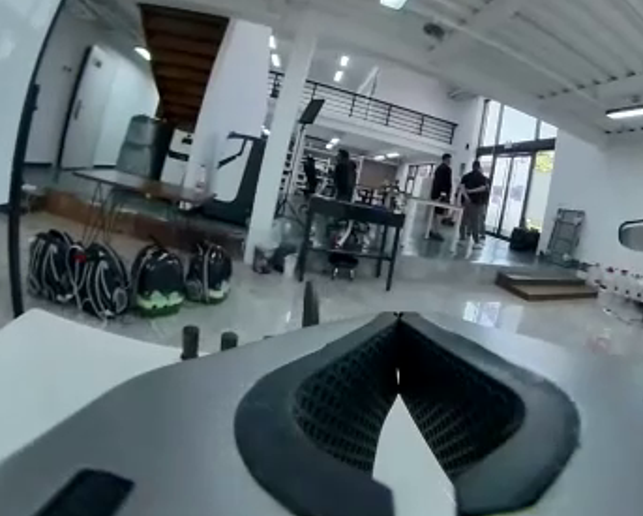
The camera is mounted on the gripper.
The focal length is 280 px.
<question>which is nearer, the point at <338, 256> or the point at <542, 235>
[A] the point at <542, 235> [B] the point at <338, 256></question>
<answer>[B] the point at <338, 256></answer>
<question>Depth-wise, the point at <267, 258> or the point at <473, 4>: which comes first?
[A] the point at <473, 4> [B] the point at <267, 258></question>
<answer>[A] the point at <473, 4></answer>
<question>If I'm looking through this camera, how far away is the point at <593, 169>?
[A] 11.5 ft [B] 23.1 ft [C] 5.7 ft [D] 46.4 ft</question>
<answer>[A] 11.5 ft</answer>
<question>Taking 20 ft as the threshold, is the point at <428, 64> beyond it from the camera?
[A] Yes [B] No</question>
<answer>[B] No</answer>
